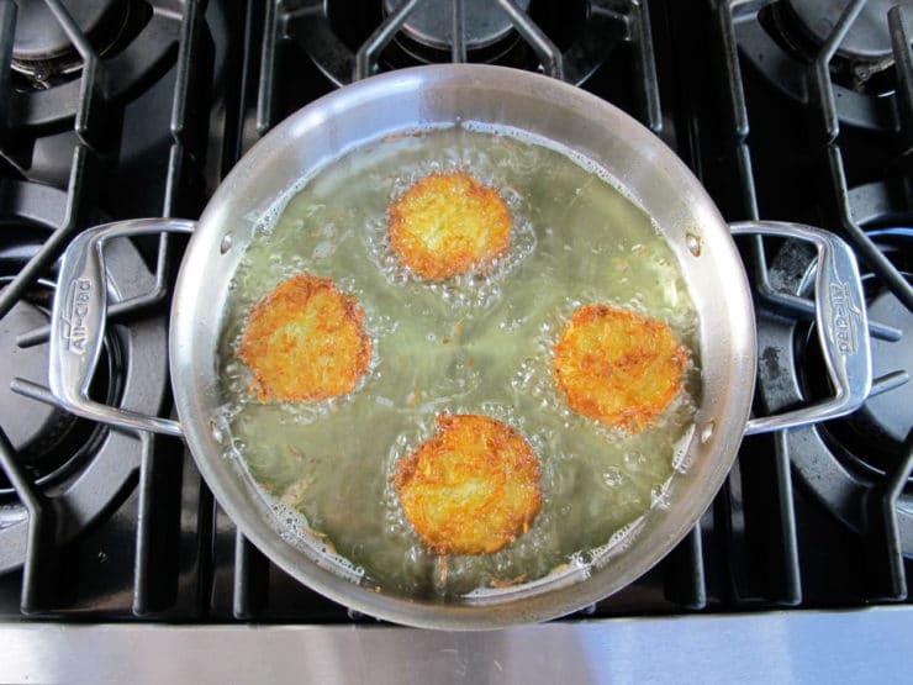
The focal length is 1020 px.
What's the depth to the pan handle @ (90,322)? Roughly 51.0cm.
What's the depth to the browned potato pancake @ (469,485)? Roughly 55.9cm.
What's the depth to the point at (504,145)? Roughly 63.2cm.
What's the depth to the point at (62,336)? Roughly 50.7cm.
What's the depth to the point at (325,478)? Roughly 57.6cm.
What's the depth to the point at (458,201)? Roughly 60.3cm.
